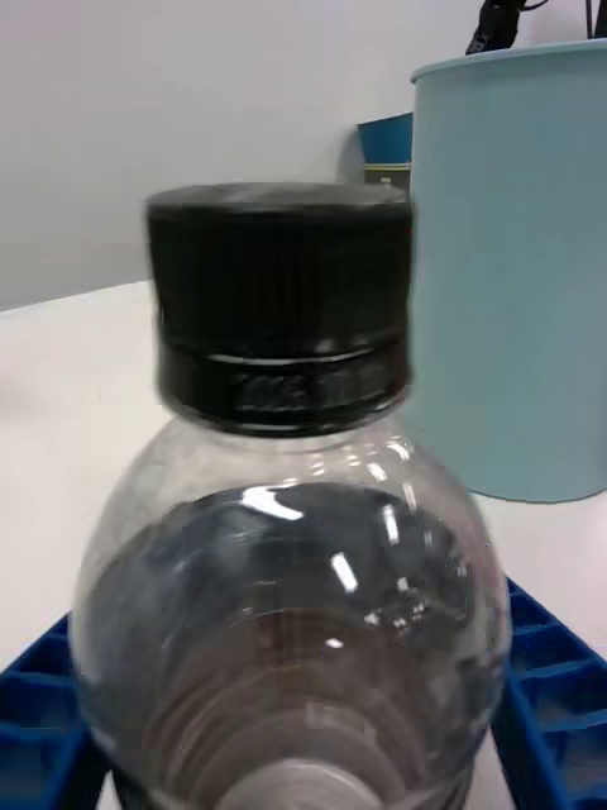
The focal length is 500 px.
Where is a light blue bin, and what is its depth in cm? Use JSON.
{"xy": [511, 179], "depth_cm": 22.0}
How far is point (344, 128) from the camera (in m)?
1.714
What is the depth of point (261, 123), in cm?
146.2
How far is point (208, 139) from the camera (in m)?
1.357
